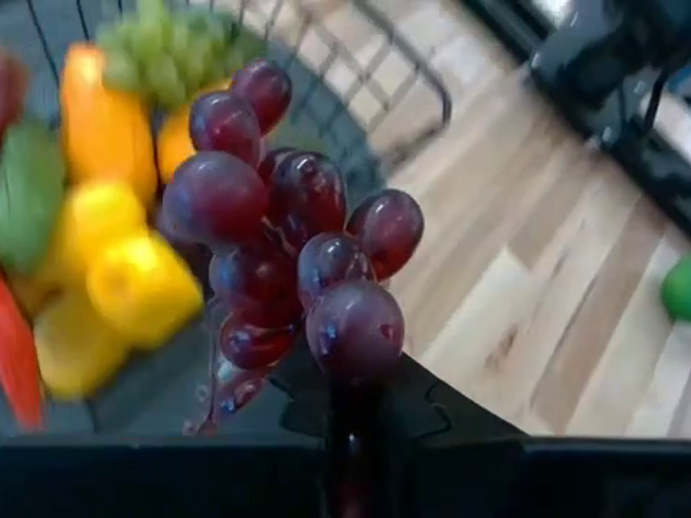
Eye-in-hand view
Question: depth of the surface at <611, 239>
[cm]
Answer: 49.5 centimetres

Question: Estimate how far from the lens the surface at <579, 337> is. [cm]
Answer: 43.5 centimetres

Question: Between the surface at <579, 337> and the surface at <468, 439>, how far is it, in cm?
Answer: 42.6 centimetres

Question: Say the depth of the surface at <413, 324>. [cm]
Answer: 37.1 centimetres

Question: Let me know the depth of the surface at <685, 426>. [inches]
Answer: 17.8 inches

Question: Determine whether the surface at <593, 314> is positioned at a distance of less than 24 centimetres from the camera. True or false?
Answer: false

